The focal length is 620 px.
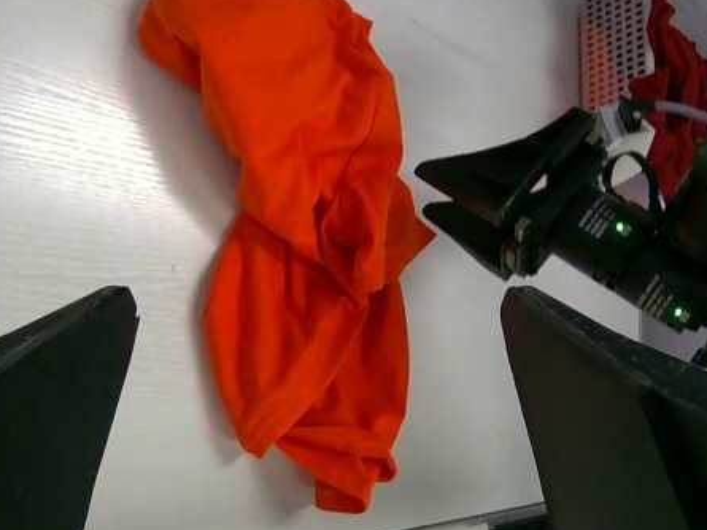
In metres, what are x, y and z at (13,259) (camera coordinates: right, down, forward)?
(-0.191, -0.003, 0.343)

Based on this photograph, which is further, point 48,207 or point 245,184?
point 245,184

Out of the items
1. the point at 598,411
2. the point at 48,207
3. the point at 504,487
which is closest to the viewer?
the point at 598,411

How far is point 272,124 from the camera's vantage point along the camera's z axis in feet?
1.31

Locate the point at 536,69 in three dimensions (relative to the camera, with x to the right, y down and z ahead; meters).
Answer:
(0.215, -0.232, 0.724)

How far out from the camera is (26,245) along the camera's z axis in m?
0.35

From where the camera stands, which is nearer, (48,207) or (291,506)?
(48,207)

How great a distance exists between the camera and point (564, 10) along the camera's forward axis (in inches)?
30.76

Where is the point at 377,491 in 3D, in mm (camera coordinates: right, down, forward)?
(19, 185, 519)

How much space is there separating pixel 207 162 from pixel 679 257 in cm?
32.0

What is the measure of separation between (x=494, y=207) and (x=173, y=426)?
258mm

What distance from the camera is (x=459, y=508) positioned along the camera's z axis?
1.924ft

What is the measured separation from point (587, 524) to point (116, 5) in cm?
40.1

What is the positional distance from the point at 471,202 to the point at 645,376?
14.03 inches

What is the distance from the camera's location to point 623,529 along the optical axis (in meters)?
0.09

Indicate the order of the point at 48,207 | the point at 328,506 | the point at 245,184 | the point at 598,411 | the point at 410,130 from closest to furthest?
the point at 598,411 < the point at 48,207 < the point at 245,184 < the point at 328,506 < the point at 410,130

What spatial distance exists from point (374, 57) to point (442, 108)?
5.49 inches

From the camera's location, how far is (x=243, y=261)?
43.4 cm

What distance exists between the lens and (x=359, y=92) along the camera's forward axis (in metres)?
0.47

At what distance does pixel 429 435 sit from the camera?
1.850 ft

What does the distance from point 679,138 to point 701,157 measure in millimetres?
373

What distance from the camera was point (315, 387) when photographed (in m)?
0.43

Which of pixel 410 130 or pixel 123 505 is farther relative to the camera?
pixel 410 130
